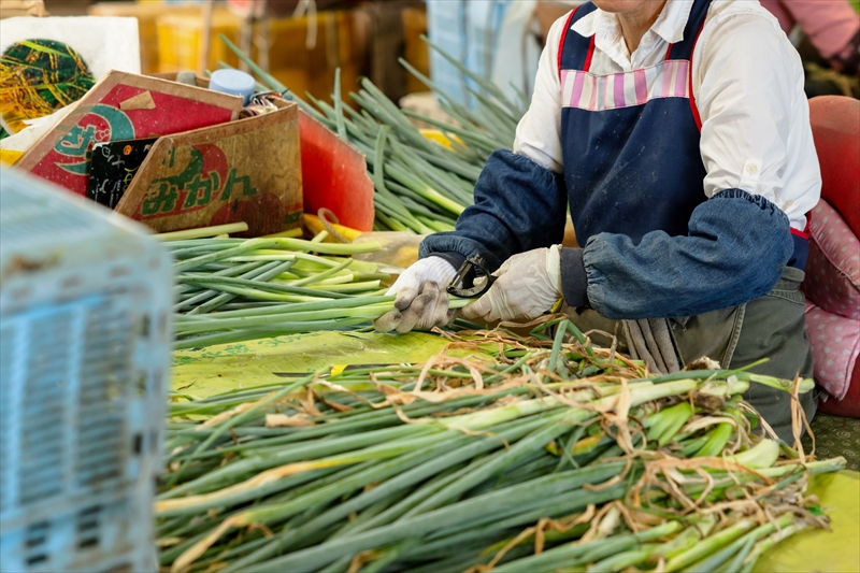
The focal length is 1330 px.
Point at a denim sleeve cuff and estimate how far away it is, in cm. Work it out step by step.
Pixel: (574, 277)
Endpoints: (570, 248), (576, 306)
Size in pixels = √((576 − 570)² + (306 − 248)²) = 58 px
True size ≈ 8.6 cm
Distance = focal length × true size / size in pixels = 1330 × 8.6 / 58 = 197.2 cm
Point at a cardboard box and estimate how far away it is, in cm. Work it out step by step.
Pixel: (122, 123)
Endpoints: (16, 166), (238, 97)
Size in pixels = √((238 − 16)² + (166 − 97)²) = 232 px
True size ≈ 37.4 cm
Distance = focal length × true size / size in pixels = 1330 × 37.4 / 232 = 214.4 cm
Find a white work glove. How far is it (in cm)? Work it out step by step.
Pixel: (520, 288)
Endpoints: (469, 319), (560, 260)
Size in pixels = √((560 − 469)² + (319 − 260)²) = 108 px
True size ≈ 16.3 cm
Distance = focal length × true size / size in pixels = 1330 × 16.3 / 108 = 200.7 cm
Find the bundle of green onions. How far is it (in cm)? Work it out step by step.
Pixel: (409, 154)
Endpoints: (224, 66), (482, 165)
Size in pixels = √((482 − 224)² + (165 − 66)²) = 276 px
True size ≈ 53.6 cm
Distance = focal length × true size / size in pixels = 1330 × 53.6 / 276 = 258.3 cm
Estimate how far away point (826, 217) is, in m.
2.092
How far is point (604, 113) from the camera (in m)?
2.037
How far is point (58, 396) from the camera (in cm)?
126.0
